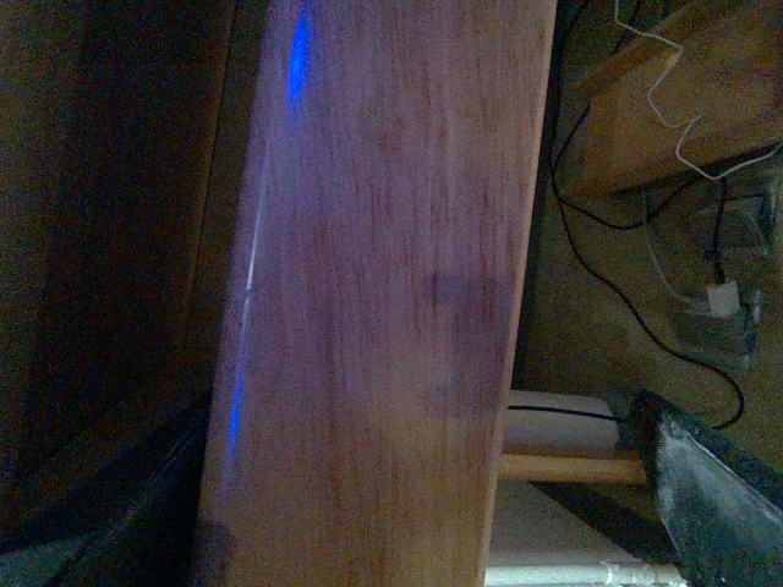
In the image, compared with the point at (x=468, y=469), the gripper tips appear higher.
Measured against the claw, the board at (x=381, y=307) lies left.
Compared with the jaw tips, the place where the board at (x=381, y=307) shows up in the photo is higher.
